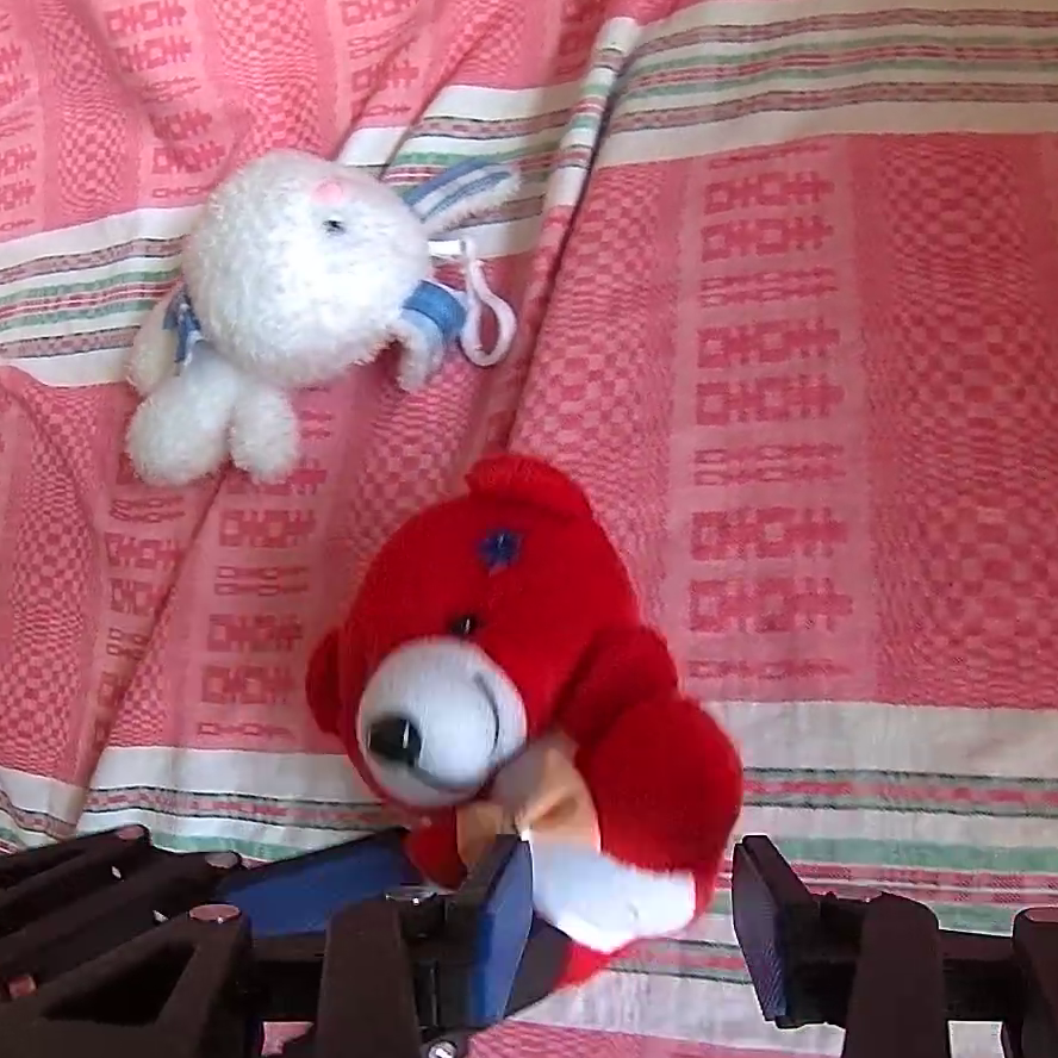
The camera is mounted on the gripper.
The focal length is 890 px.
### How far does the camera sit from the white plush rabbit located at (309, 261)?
approx. 22.8 cm

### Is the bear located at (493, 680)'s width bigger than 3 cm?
yes

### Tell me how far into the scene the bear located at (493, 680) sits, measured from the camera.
approx. 15.9 cm

